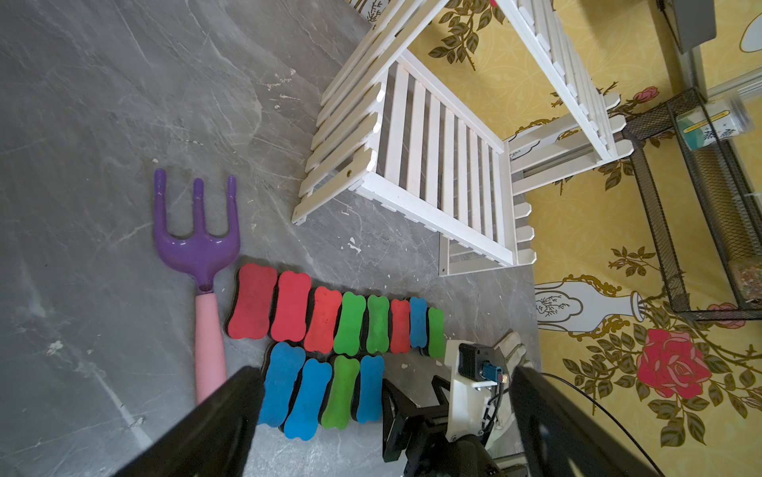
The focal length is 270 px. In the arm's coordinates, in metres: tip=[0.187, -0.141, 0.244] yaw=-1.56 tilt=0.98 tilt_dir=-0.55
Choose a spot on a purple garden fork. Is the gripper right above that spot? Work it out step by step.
Purple garden fork: pixel (197, 239)
Spot straight below the gripper: (235, 342)
Gap right in the image ≈ -0.050 m
Gap up in the image ≈ 0.095 m
Image right, in the arm's axes = (cos(yaw), sin(yaw)) = (cos(-1.56), sin(-1.56)) = (0.011, -1.000)
Image up, in the arm's axes = (-sin(yaw), cos(yaw)) = (1.000, 0.011)
Move = gap right × image right + gap up × image up = -0.050 × (0.011, -1.000) + 0.095 × (1.000, 0.011) = (0.094, 0.051) m
Goal = tip + move = (0.187, -0.141) + (0.094, 0.051) = (0.281, -0.090) m
Length of the move = √(0.094² + 0.051²) = 0.107 m
Lined up (within 0.02 m)? 0.107 ≥ 0.02, so no
